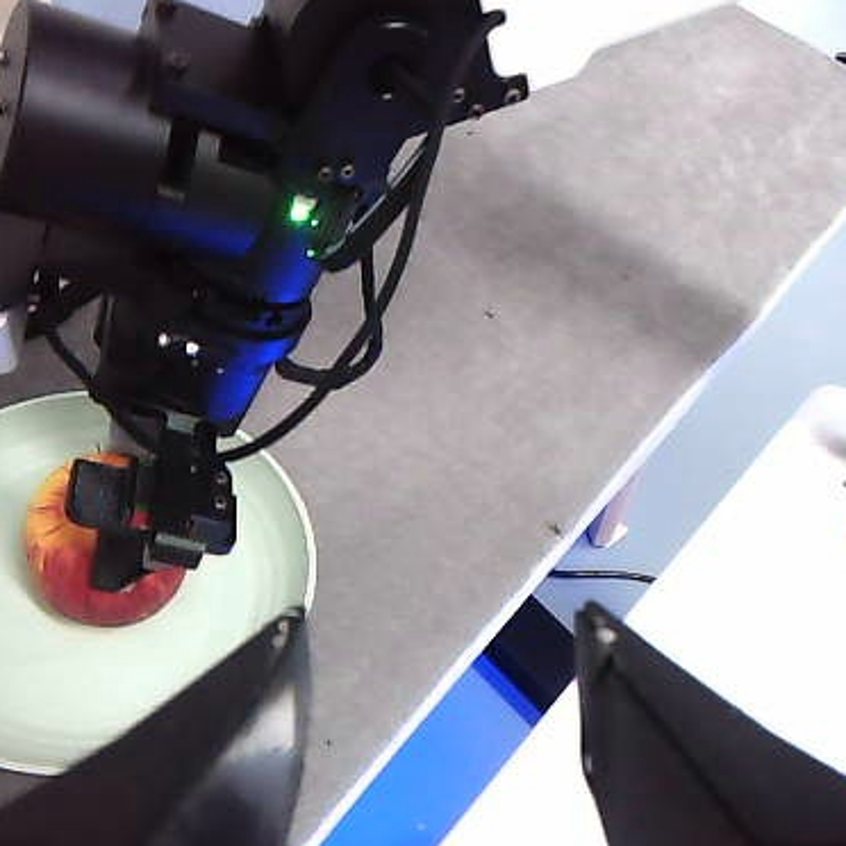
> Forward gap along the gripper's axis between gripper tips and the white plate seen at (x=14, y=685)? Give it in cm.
About 28.7 cm.
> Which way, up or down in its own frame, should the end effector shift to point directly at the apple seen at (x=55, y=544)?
Down.
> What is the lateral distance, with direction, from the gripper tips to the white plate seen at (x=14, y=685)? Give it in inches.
Left by 7.5 in.
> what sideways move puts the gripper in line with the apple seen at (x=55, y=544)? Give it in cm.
Left by 17.5 cm.
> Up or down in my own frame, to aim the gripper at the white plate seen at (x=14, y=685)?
Down.
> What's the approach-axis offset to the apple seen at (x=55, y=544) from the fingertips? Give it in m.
About 0.310 m.
